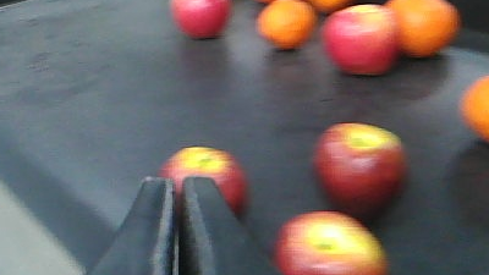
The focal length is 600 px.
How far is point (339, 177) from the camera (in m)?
0.49
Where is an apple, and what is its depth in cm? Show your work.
Position in the image: (216, 165)
Edges: (167, 160), (246, 187)
Span in pixels = sqrt((246 - 167)**2 + (187 - 160)**2) = 83 px
True span ~ 7.0 cm
Distance = focal length * true span / span in pixels = 600 * 7.0 / 83 = 50.6 cm
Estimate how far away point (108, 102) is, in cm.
80.6
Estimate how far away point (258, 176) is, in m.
0.61
